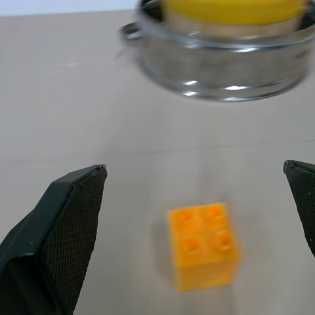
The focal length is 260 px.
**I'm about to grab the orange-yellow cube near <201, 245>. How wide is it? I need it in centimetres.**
It measures about 3.2 centimetres.

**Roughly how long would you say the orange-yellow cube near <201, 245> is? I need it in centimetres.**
About 4.6 centimetres.

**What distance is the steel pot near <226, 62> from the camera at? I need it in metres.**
Looks like 0.252 metres.

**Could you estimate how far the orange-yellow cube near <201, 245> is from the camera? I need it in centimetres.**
Close to 13.1 centimetres.

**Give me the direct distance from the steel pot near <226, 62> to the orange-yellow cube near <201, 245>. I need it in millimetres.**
187 millimetres

